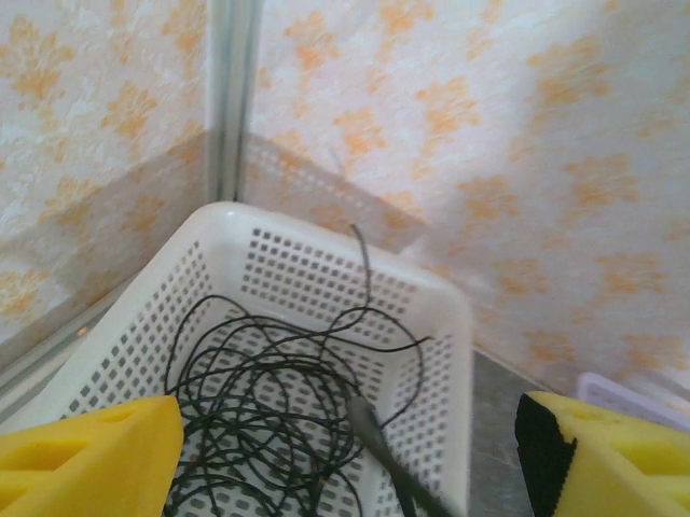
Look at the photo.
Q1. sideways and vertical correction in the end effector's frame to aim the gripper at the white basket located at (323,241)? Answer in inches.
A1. 0.8in to the left / 3.3in down

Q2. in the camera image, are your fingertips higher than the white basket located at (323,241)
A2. No

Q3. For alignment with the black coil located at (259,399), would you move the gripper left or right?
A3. Left

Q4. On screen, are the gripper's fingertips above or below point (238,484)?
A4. Above

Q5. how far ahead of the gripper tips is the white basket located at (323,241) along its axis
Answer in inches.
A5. 11.5in

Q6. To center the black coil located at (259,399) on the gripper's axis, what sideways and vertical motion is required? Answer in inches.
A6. 3.0in to the left / 8.1in down

